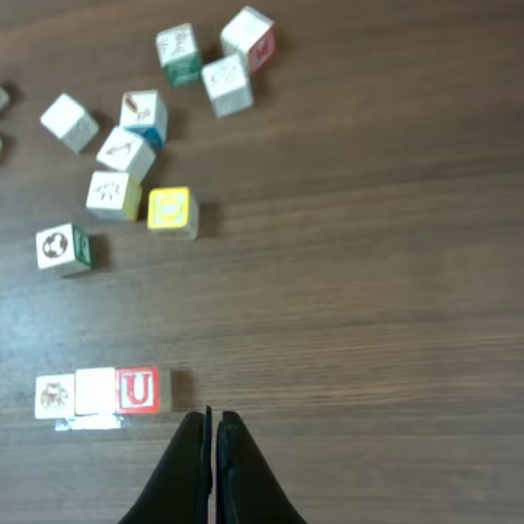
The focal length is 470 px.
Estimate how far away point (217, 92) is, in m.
0.366
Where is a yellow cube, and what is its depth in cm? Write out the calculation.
Location: (173, 205)
Edges: (149, 213), (197, 213)
Size in pixels = 197 - 149 = 48 px
Real size ~ 3.5 cm
Depth = focal length * real size / size in pixels = 470 * 3.5 / 48 = 34.3 cm
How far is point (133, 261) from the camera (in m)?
0.371
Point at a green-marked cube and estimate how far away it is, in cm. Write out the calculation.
Location: (179, 53)
Edges: (171, 29), (187, 83)
Size in pixels = sqrt((187 - 171)**2 + (83 - 29)**2) = 56 px
Real size ~ 4.4 cm
Depth = focal length * real size / size in pixels = 470 * 4.4 / 56 = 36.9 cm
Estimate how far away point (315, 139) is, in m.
0.367
